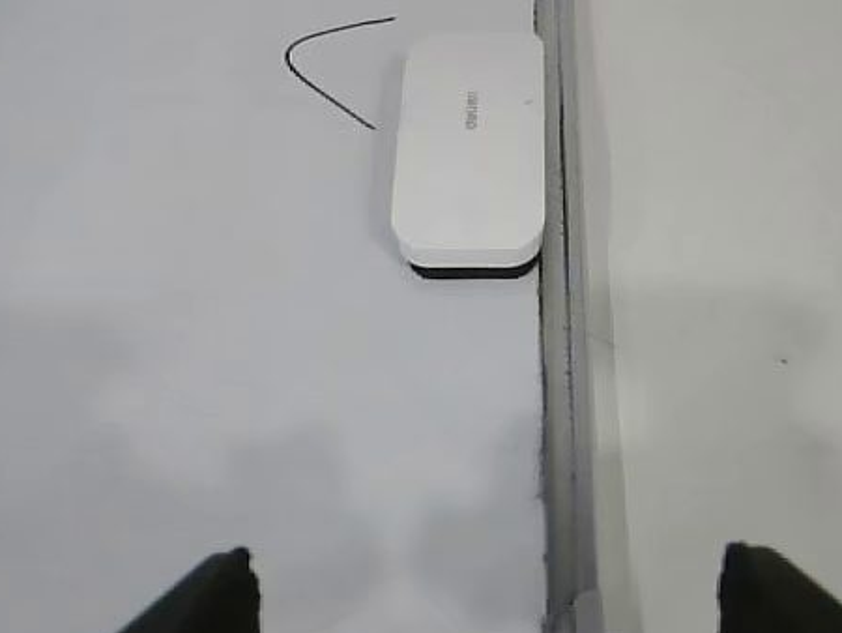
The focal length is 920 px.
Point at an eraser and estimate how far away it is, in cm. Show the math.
Position in the image: (472, 148)
Endpoints: (395, 146), (543, 146)
Size in pixels = 543 - 395 = 148 px
Actual size: about 6.2 cm
Distance = focal length * actual size / size in pixels = 920 * 6.2 / 148 = 38.5 cm
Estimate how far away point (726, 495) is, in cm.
33.5
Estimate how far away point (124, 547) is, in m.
0.323
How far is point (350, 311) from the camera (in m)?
0.374
